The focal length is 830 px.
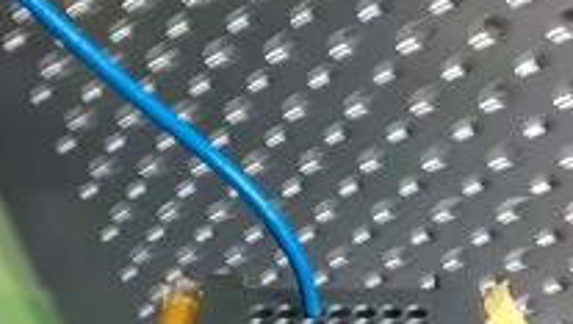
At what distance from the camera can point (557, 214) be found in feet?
0.817

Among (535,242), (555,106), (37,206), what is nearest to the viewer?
(555,106)

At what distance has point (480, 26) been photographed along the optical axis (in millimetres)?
223

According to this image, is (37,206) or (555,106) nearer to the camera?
(555,106)

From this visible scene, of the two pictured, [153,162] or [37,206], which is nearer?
[153,162]

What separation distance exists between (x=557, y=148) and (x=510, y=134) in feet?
0.045

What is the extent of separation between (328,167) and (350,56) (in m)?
0.041

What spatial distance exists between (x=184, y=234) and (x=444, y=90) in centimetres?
11.6

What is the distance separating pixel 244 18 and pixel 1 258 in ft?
0.550

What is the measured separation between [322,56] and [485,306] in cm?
13.3

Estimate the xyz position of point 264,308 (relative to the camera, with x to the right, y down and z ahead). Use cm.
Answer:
(-0.3, 2.2, 12.2)

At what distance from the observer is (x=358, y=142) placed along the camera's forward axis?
257mm

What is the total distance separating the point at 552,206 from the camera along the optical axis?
248 millimetres

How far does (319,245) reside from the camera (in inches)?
11.29

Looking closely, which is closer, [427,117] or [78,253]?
[427,117]

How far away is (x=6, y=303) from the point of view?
0.365 metres

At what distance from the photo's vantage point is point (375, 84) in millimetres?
243

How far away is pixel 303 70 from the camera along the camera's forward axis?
0.248 m

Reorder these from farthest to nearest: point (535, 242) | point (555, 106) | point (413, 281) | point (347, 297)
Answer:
point (413, 281)
point (535, 242)
point (555, 106)
point (347, 297)

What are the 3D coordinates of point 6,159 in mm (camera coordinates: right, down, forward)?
(-102, -1, 311)

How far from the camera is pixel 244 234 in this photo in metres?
0.295

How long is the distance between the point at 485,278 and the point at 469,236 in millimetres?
18

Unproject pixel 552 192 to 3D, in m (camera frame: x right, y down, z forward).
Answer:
(0.079, 0.009, 0.245)
